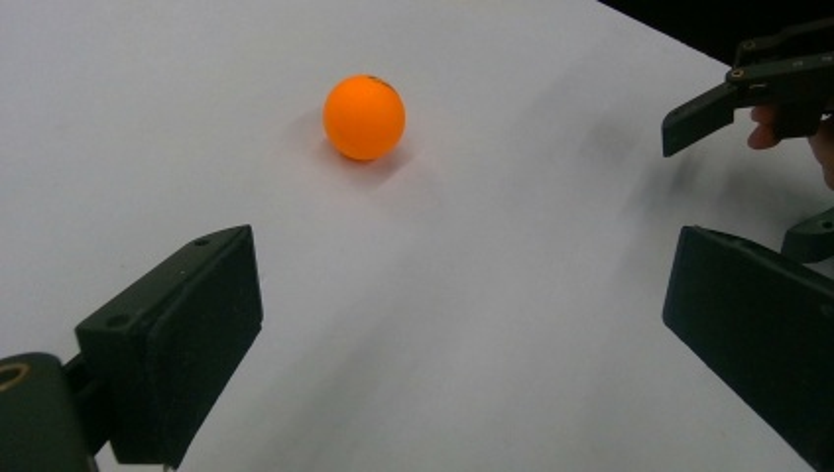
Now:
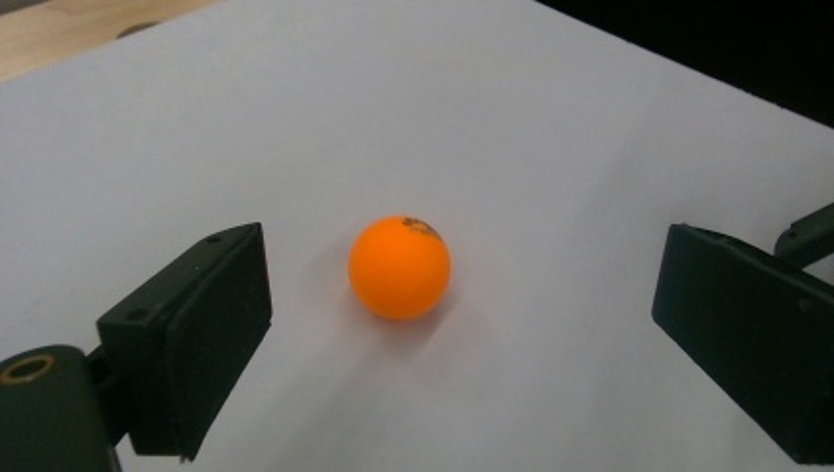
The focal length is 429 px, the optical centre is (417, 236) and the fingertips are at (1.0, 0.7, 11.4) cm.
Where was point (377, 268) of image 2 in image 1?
[345, 115]
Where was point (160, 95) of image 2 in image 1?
out of view
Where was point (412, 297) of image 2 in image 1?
[372, 136]
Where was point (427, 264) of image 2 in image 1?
[386, 112]
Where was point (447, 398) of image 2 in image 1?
[398, 219]
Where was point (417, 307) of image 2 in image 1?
[377, 149]
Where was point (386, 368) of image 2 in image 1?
[351, 197]
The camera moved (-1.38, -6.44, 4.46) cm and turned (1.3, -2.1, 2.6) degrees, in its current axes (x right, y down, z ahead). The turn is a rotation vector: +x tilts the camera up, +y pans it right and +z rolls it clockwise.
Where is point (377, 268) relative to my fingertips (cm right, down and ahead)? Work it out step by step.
Match in image 1: (345, 115)
Lens distortion: small
Corrected for the turn = (345, 115) rotated by (-1.3, 2.1, -2.6) degrees = (356, 129)
Disparity in y = 129 - 268 = -139 px
Pixels from centre = 129 - 236 = -107 px
Depth = (focal length * move down - pixels from centre * move ahead) / disparity = (429 * (-6.44) - (-107) * 4.46) / (-139) = (-2762.76 - (-477.22)) / (-139) = -2285.54 / (-139) = 16.4 cm
Right of the camera = (x - centre x) * depth / focal length = (377 - 417) * 16.4 / 429 = -1.5 cm
Down from the camera = (y - centre y) * depth / focal length = (268 - 236) * 16.4 / 429 = 1.2 cm
Offset = (right, down, depth) - fingertips = (-1.5, 1.2, 16.4) - (1.0, 0.7, 11.4) = (-2.5, 0.5, 5.0) cm
Between the fingers? no
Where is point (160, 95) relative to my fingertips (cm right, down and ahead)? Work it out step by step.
Match in image 1: out of view, so can't triangulate
Depth by eye ≈ 23.6 cm
Right of the camera ≈ -14.3 cm
Down from the camera ≈ -7.9 cm
Offset = (right, down, depth) - fingertips = (-14.3, -7.9, 23.6) - (1.0, 0.7, 11.4) = (-15.3, -8.6, 12.2) cm
Between the fingers? no
